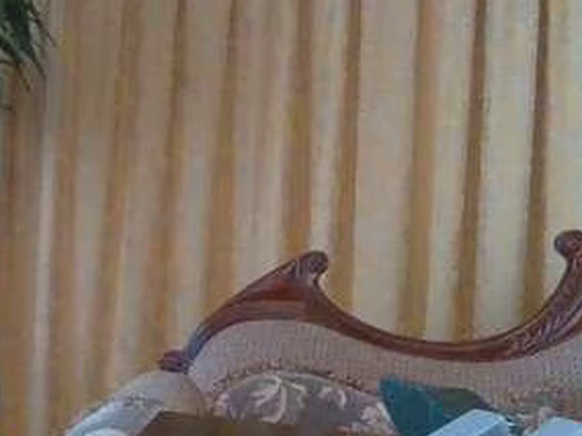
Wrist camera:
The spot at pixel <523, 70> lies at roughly 2.36 meters from the camera.
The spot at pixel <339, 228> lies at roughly 2.43 meters from the camera.
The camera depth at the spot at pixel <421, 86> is 2.41 meters.
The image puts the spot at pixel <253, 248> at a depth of 2.44 meters.
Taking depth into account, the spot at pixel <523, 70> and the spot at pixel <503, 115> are 0.13 meters apart.
